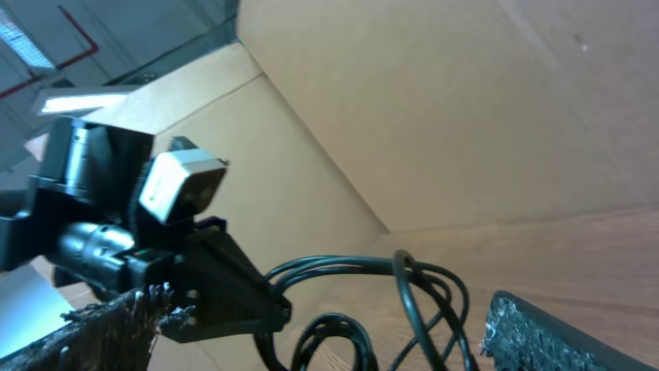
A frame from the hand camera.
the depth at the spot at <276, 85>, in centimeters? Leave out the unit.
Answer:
102.3
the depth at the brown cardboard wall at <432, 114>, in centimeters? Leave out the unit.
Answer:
60.9
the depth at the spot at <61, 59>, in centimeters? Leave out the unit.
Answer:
288.1
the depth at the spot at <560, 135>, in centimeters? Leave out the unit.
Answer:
45.5
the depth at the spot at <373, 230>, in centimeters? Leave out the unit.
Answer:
109.6
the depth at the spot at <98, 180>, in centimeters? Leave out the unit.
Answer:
24.6
